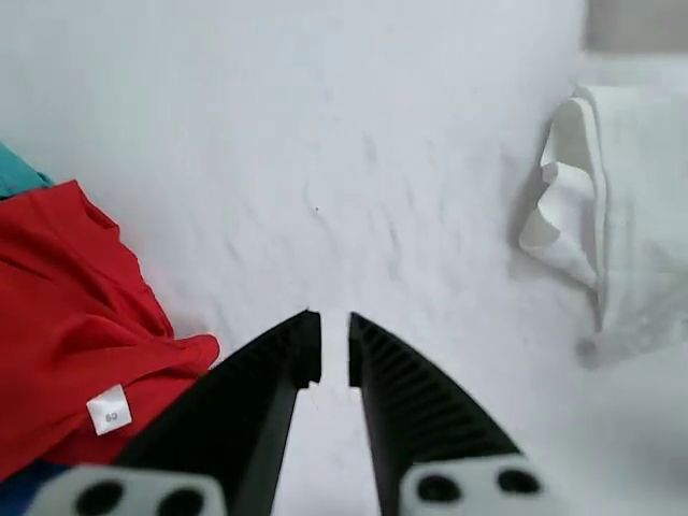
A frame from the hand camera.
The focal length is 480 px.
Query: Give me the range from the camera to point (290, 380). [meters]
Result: Point (290, 380) sits about 0.115 meters away.
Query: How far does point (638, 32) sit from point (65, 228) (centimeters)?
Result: They're about 34.5 centimeters apart.
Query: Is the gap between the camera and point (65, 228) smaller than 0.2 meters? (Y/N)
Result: N
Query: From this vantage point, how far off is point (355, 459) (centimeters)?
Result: 29.1 centimeters.
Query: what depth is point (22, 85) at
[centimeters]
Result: Looks like 31.1 centimeters.
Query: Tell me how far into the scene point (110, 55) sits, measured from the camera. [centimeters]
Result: 30.5 centimeters.
